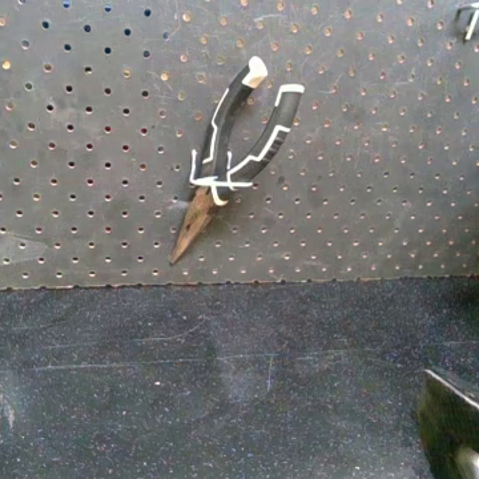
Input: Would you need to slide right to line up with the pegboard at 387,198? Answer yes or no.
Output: Yes.
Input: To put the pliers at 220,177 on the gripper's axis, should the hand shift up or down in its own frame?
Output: down
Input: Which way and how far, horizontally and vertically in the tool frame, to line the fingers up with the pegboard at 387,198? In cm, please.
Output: right by 14.8, then down by 6.2
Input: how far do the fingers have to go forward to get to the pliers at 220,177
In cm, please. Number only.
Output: 23.5
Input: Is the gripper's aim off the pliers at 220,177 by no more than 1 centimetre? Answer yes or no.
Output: No.
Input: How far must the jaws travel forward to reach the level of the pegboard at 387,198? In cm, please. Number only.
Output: 29.4
